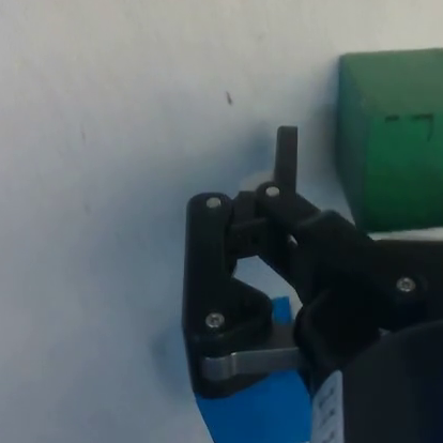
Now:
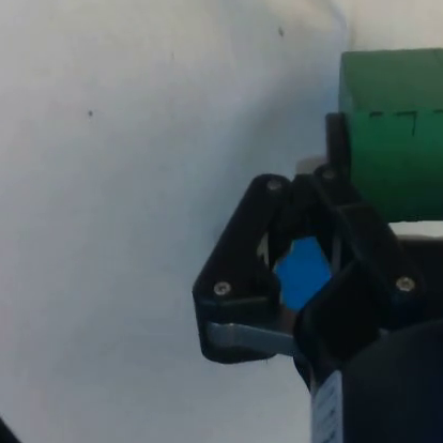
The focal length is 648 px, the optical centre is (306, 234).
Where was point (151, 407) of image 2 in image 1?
out of view
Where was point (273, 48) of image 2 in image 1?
[225, 124]
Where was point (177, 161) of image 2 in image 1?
[103, 266]
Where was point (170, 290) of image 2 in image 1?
[102, 415]
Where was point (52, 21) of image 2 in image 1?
out of view
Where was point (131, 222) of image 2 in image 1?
[45, 343]
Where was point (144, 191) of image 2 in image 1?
[61, 305]
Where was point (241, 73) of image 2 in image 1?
[184, 156]
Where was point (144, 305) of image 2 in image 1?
[70, 435]
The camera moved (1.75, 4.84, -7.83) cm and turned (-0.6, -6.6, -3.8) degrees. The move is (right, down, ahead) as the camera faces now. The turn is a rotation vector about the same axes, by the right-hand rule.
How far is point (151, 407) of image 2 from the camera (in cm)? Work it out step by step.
Match in image 1: out of view, so can't triangulate
Depth by eye ~ 51.3 cm
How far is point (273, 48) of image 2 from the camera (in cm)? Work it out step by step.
Match in image 1: (225, 124)
Lens distortion: small
Corrected for the turn = (225, 124) rotated by (0.6, 6.6, 3.8) degrees = (308, 115)
Shift in y = 115 - 48 = 67 px
Pixels from centre = 115 - 234 = -119 px
Depth = (focal length * move down - pixels from centre * move ahead) / shift = (648 * 4.84 - (-119) * (-7.83)) / 67 = (3136.32 - 931.77) / 67 = 2204.55 / 67 = 32.9 cm
